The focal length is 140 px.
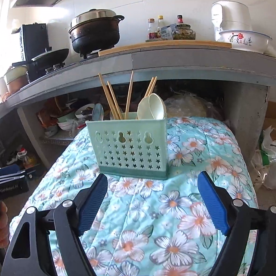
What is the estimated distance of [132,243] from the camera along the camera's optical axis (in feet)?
0.667

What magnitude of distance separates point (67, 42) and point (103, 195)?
1.386 metres

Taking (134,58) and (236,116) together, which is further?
(236,116)

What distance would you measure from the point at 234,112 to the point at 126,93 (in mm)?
663

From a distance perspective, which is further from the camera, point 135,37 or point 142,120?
point 135,37

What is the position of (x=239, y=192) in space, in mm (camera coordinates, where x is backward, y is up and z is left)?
(-226, -117, -211)

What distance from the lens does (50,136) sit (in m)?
0.926

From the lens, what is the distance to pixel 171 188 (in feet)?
0.928

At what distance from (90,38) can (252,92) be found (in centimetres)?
75.1

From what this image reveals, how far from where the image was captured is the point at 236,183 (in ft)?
0.800

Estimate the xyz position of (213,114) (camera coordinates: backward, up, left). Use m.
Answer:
(-0.627, 0.118, -0.370)

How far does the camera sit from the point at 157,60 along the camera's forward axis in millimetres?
383

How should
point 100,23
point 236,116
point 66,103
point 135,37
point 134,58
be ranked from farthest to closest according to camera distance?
point 66,103
point 135,37
point 100,23
point 236,116
point 134,58

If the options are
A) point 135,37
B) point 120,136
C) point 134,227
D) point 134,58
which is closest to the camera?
point 134,227

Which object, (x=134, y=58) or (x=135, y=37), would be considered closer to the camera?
(x=134, y=58)

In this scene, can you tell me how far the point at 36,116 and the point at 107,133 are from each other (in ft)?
3.311

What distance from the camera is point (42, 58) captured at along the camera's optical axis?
662 millimetres

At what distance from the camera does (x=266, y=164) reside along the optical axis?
485 mm

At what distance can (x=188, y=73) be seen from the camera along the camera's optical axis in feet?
1.329

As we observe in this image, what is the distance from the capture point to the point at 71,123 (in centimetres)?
84.9

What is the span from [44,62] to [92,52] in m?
0.349

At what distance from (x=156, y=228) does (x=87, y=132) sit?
0.462 meters

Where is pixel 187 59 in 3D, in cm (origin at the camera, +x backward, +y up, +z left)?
(-35.4, 23.2, -14.2)
